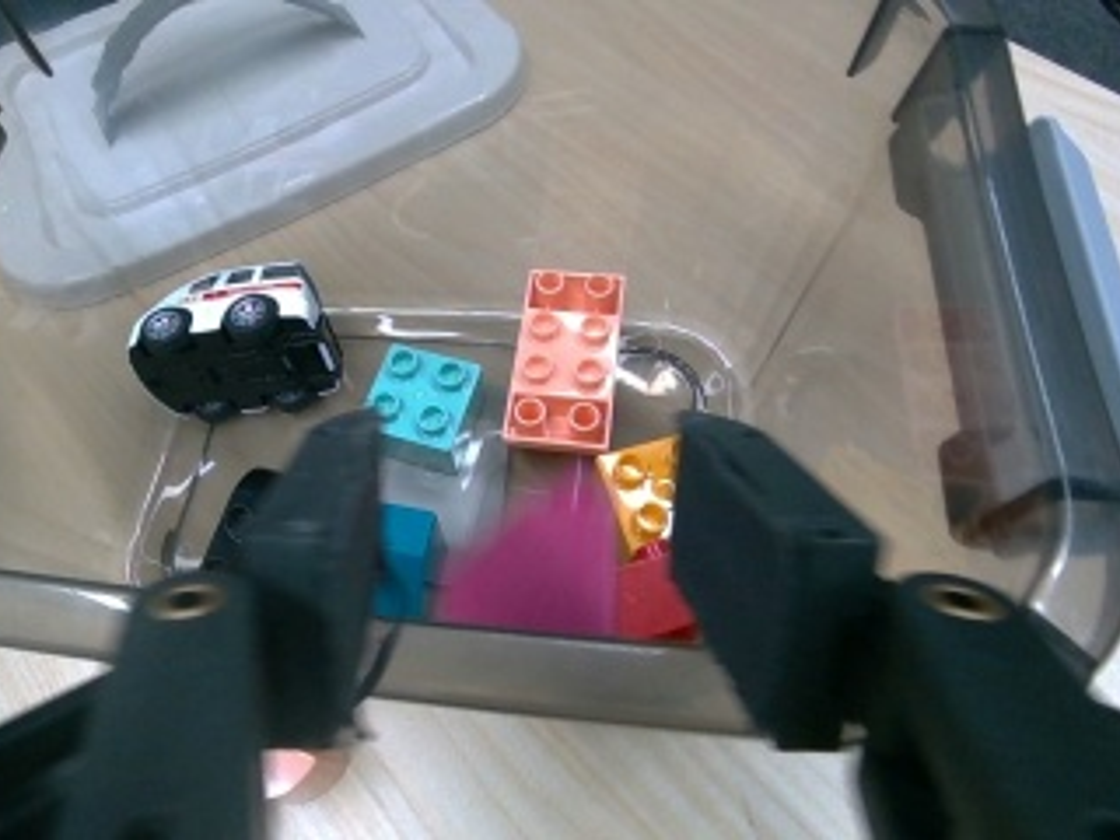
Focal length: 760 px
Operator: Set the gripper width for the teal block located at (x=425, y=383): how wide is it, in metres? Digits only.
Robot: 0.033
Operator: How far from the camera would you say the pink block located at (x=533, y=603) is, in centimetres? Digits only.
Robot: 20.0
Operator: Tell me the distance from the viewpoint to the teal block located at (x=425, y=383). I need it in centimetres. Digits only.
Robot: 24.2
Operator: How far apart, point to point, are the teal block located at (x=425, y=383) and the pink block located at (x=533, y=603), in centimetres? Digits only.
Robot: 7.9
